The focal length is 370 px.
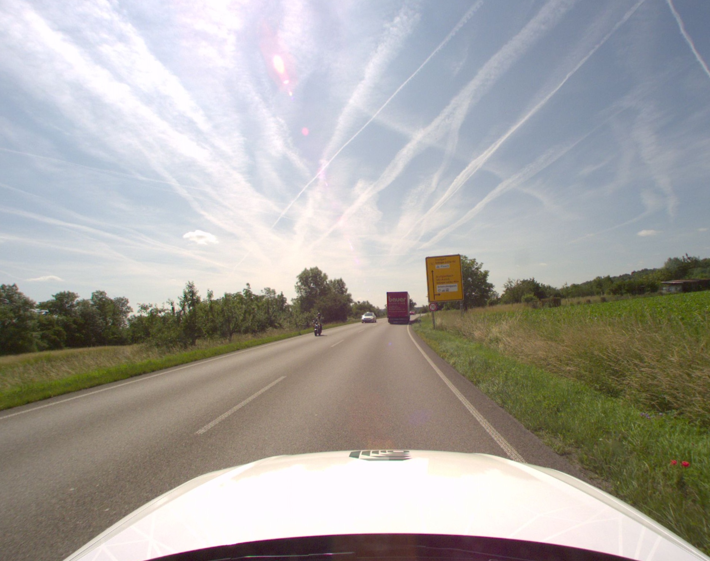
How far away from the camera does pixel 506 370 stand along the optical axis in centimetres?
756

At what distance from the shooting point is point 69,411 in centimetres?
627

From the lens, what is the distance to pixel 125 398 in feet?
23.3

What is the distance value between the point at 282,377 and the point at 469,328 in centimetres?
1269

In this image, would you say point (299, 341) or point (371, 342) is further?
point (299, 341)

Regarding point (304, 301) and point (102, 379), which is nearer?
point (102, 379)

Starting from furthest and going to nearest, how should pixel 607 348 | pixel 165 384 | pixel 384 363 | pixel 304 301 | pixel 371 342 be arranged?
pixel 304 301 → pixel 371 342 → pixel 384 363 → pixel 165 384 → pixel 607 348

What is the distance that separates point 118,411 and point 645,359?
8.31 metres

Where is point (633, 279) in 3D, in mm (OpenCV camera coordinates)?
(46202, -234, 58850)

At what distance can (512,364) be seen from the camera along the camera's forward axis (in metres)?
7.91

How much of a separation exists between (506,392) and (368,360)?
596cm

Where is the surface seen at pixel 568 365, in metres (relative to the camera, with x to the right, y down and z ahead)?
(4.05, 1.59, 6.68)

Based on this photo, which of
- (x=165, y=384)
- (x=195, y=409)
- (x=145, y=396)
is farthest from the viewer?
(x=165, y=384)

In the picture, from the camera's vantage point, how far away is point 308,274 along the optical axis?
6899cm

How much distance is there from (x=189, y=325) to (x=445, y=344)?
16986mm

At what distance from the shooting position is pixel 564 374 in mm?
7609

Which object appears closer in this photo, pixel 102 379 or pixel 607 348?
pixel 607 348

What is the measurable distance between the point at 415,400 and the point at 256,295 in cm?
5943

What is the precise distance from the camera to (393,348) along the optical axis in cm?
1516

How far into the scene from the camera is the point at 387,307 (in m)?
43.9

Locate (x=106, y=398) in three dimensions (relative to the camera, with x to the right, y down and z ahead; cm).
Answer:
(-484, 229, 727)

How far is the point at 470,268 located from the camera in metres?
61.1

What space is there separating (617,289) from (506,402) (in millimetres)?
67595
